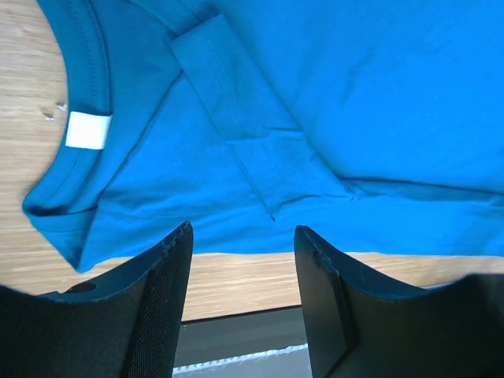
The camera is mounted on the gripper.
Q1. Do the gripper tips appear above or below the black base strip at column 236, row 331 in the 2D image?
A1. Above.

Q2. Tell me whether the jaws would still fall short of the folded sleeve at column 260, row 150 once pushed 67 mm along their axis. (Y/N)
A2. Y.

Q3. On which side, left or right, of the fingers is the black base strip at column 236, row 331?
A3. left

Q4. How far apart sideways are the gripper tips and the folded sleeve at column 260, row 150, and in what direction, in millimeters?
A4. 10 right

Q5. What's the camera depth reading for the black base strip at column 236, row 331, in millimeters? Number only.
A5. 412

